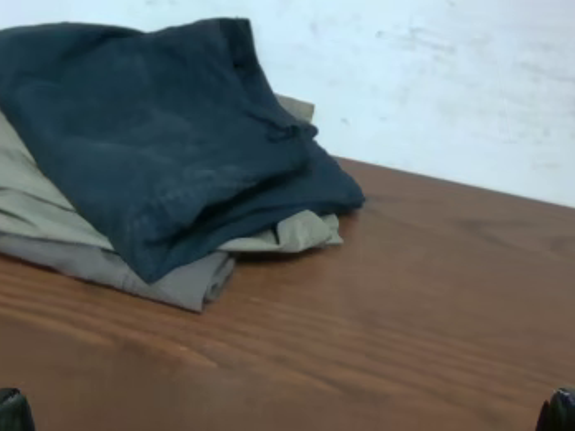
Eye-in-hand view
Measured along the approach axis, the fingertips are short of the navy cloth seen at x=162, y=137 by 33cm.
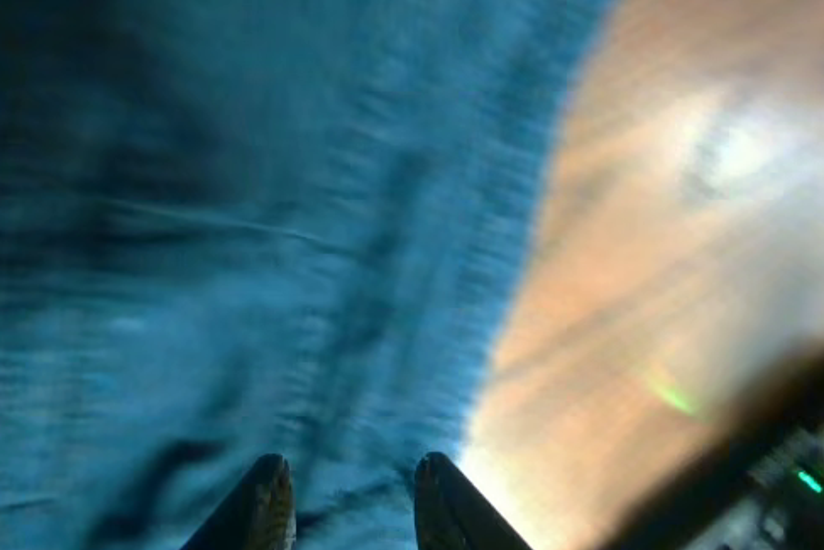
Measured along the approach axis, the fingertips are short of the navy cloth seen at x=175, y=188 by 7cm.
